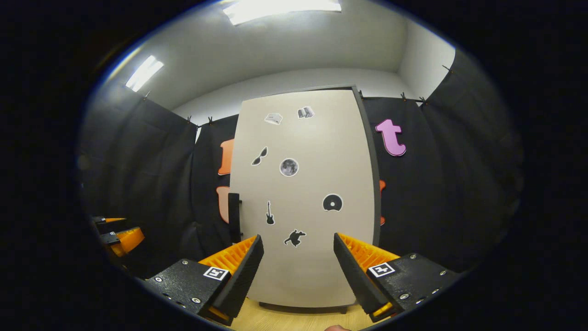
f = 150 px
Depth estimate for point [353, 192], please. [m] Around 0.31 m.
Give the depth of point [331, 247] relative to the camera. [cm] Depth: 29 cm.
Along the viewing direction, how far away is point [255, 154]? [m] 0.40 m from the camera.
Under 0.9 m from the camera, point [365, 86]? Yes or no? No.
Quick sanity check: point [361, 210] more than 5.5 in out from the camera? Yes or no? Yes.
